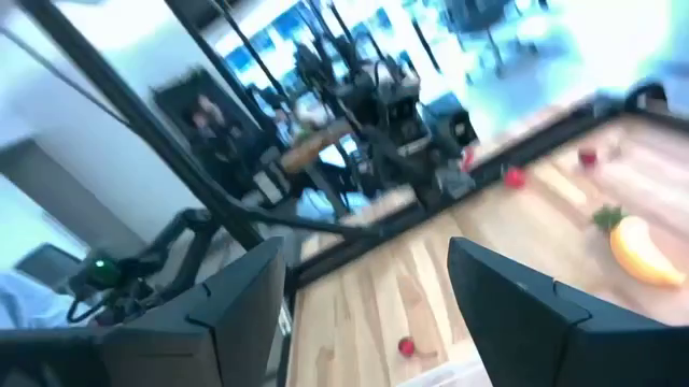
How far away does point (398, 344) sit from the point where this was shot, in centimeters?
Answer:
51.5cm
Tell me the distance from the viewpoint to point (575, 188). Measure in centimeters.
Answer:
56.4cm
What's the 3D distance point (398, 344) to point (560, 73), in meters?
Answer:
2.558m
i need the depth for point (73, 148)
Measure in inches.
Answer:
114.5in
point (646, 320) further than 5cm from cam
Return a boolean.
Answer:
true
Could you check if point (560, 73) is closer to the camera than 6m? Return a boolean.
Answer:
true
